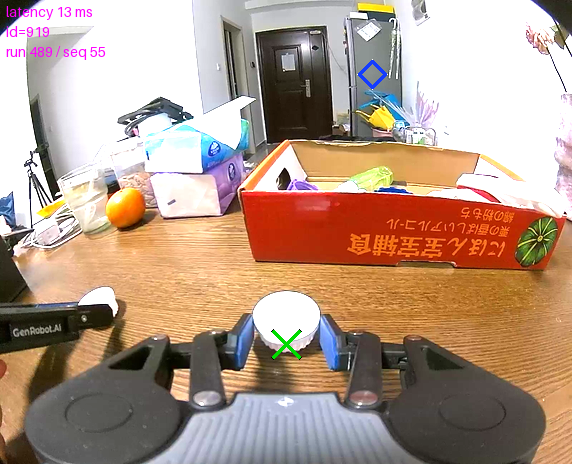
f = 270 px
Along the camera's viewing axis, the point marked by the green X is 14 cm out.
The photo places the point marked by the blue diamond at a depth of 216 cm.
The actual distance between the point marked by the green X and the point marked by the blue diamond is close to 292 cm.
